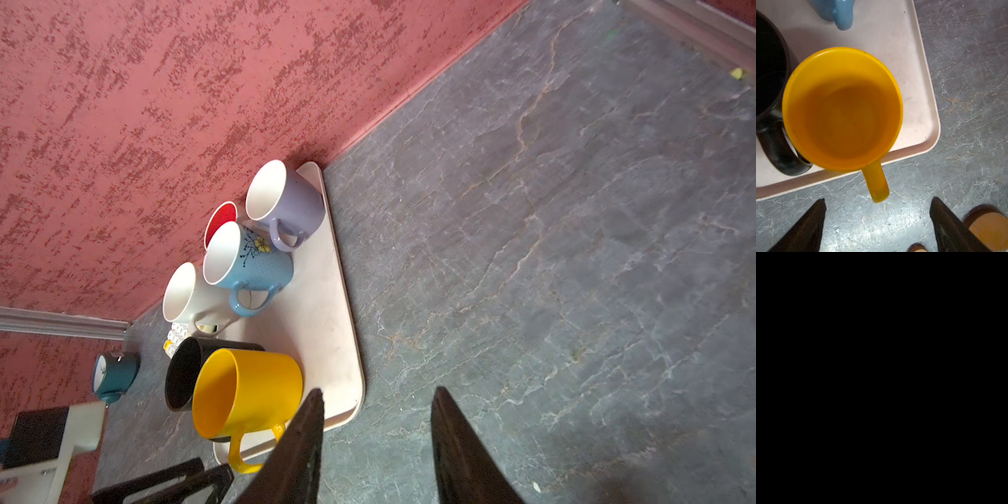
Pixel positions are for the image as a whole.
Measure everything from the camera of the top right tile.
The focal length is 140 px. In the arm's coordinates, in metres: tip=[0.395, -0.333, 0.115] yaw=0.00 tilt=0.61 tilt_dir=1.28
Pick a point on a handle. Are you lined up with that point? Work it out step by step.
Handle: pixel (875, 181)
Going straight down, the gripper lands at: (872, 197)
Gap right in the image ≈ 0.003 m
Gap up in the image ≈ 0.011 m
Image right, in the arm's axes = (cos(yaw), sin(yaw)) = (cos(0.00), sin(0.00)) = (1.000, 0.000)
Image up, in the arm's axes = (-sin(yaw), cos(yaw)) = (0.000, 1.000)
Move = gap right × image right + gap up × image up = 0.003 × (1.000, 0.000) + 0.011 × (0.000, 1.000) = (0.003, 0.011) m
Target = tip + move = (0.395, -0.333) + (0.003, 0.011) = (0.398, -0.322) m
Length of the move = √(0.003² + 0.011²) = 0.011 m
Lined up (within 0.02 m)? 0.011 < 0.02, so yes
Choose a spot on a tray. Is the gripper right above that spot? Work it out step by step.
Tray: pixel (929, 122)
Going straight down, the gripper lands at: (872, 197)
Gap right in the image ≈ 0.102 m
Gap up in the image ≈ 0.068 m
Image right, in the arm's axes = (cos(yaw), sin(yaw)) = (cos(0.00), sin(0.00)) = (1.000, 0.000)
Image up, in the arm's axes = (-sin(yaw), cos(yaw)) = (0.000, 1.000)
Move = gap right × image right + gap up × image up = 0.102 × (1.000, 0.000) + 0.068 × (0.000, 1.000) = (0.102, 0.068) m
Target = tip + move = (0.395, -0.333) + (0.102, 0.068) = (0.497, -0.265) m
Length of the move = √(0.102² + 0.068²) = 0.123 m
Lined up (within 0.02 m)? 0.123 ≥ 0.02, so no
